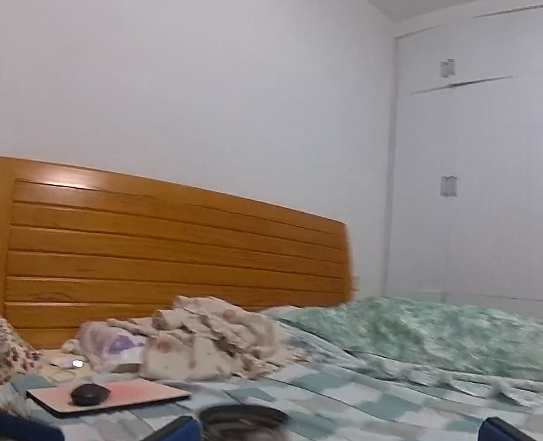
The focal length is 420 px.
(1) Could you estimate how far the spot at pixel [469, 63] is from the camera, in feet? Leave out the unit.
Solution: 7.8
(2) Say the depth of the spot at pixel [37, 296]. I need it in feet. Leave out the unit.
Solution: 3.9
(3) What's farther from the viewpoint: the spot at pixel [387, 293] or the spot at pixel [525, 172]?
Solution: spot at pixel [387, 293]
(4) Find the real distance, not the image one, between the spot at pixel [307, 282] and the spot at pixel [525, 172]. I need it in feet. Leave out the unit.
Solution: 4.3
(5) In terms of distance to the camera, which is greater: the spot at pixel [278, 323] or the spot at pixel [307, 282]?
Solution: spot at pixel [307, 282]
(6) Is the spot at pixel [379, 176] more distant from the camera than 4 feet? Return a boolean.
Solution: True
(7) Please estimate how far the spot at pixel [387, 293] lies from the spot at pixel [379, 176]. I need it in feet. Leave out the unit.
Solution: 2.4
